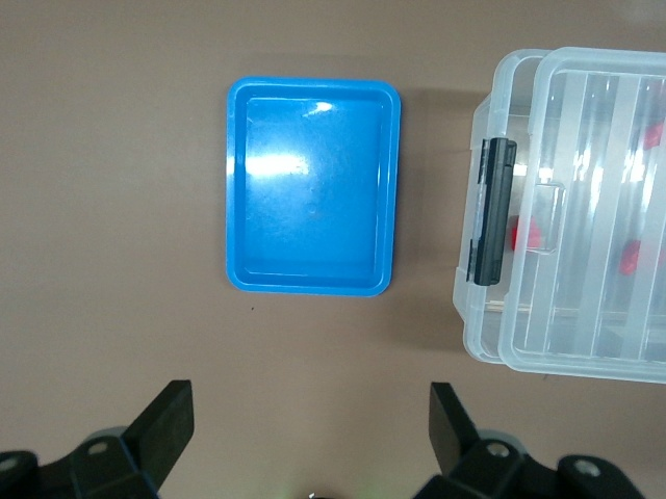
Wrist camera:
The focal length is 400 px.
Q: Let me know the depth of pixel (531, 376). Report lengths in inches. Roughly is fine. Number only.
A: 27
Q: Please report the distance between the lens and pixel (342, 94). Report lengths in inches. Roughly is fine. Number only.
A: 24
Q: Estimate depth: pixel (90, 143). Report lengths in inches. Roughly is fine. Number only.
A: 26
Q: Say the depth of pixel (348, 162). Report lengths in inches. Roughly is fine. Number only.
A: 25
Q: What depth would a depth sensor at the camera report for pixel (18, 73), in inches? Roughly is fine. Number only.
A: 25
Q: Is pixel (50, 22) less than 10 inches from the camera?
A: No
